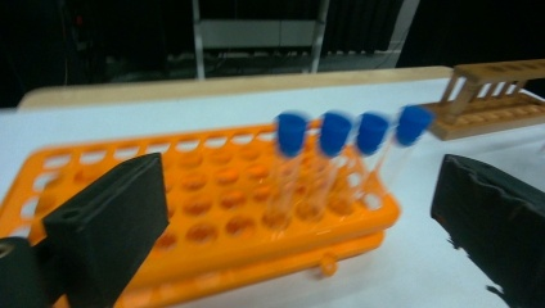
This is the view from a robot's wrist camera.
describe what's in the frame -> Two dark gripper fingers are open over a white tabletop with an orange rack holding clear tubes with blue caps, and a wooden rack sits behind on the right.
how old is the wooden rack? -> Can't tell from the photo
How far away does the orange rack at (x=212, y=217) sit from the point where this was shot? -> Roughly 0.169 m
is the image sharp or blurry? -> Blurry, soft focus overall
Tell me the distance from the viewpoint to point (x=455, y=276). -> Roughly 0.205 m
Estimate the real-world distance between point (x=316, y=40) and the orange rack at (x=212, y=217). -> Roughly 1.788 m
